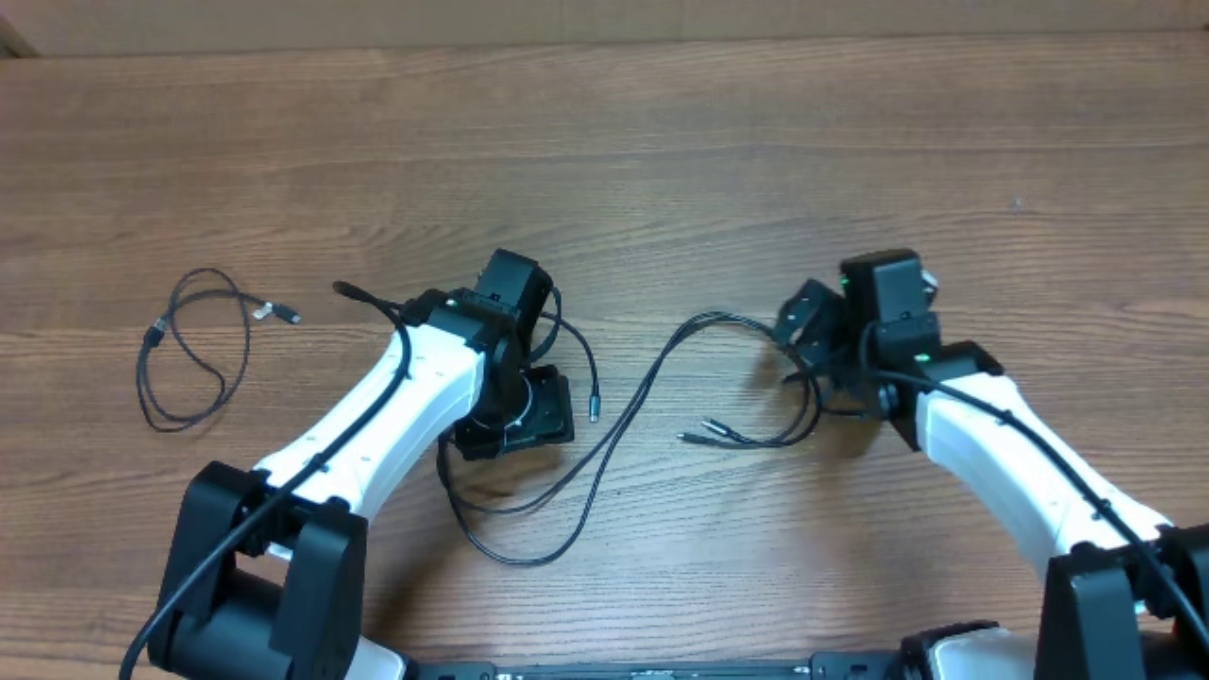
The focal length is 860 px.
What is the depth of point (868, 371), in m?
0.67
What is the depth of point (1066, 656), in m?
0.45
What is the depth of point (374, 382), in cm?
53.8
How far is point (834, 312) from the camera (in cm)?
79.3
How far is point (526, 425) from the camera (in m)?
0.77
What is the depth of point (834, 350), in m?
0.78
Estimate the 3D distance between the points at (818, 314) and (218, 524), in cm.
54.3
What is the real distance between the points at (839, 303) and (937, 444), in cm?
22.6
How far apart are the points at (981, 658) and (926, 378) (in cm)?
19.8
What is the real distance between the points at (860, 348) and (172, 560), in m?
0.53
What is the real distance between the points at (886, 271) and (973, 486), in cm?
18.1
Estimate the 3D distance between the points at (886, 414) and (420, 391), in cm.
33.6
